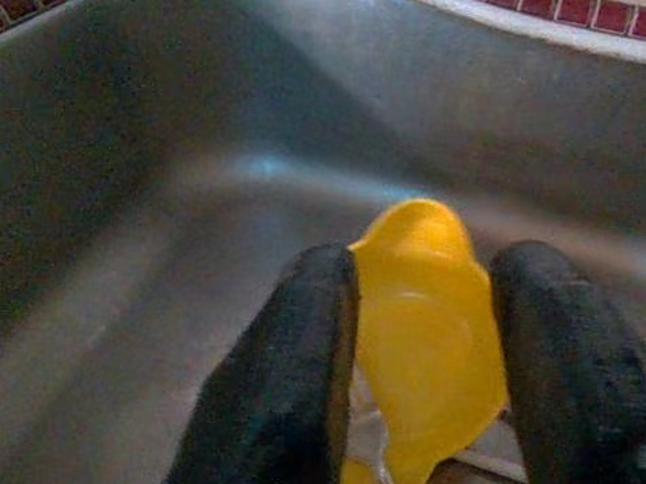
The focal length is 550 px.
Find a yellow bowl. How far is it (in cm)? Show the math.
Pixel: (426, 340)
Endpoints: (404, 202), (444, 458)
Apparent size = √((444 - 404)² + (458 - 202)²) = 259 px
Physical size ≈ 11.4 cm
Depth = focal length · physical size / apparent size = 550 · 11.4 / 259 = 24.2 cm
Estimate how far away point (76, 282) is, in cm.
29.5
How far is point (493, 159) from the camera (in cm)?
32.0
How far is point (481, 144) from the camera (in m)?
0.316
